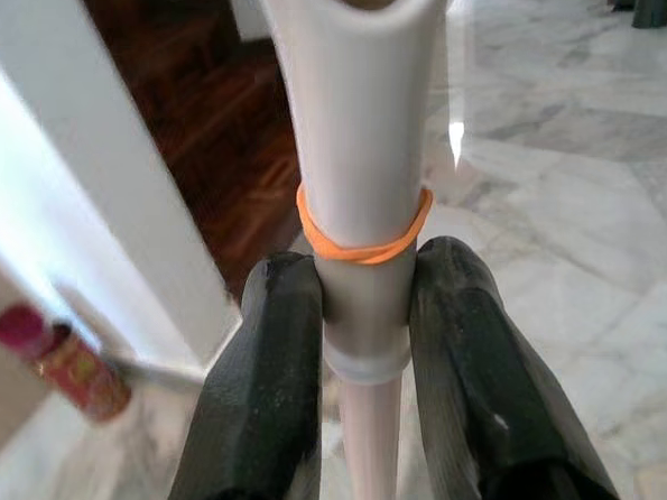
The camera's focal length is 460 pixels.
the spot at (65, 230)-the spot at (51, 128) closer to camera	The spot at (51, 128)
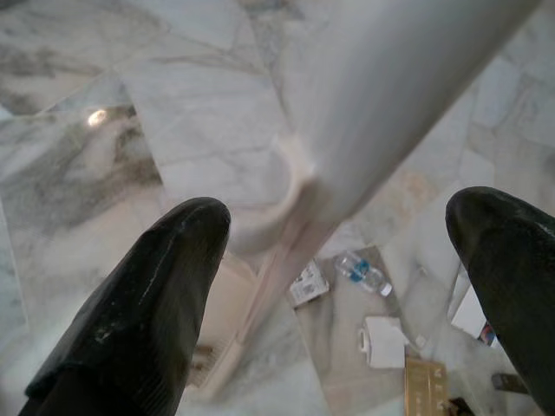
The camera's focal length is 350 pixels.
the spot at (16, 188)-the spot at (266, 57) closer to camera	The spot at (16, 188)
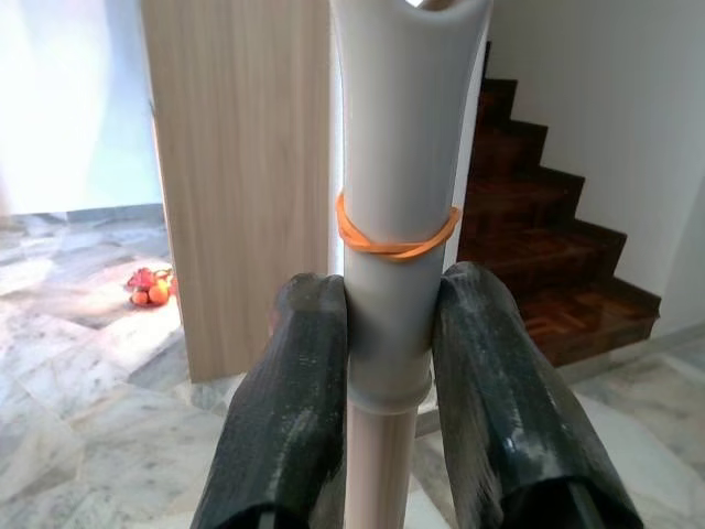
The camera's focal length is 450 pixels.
the spot at (391, 359)-the spot at (250, 71) closer to camera	The spot at (391, 359)
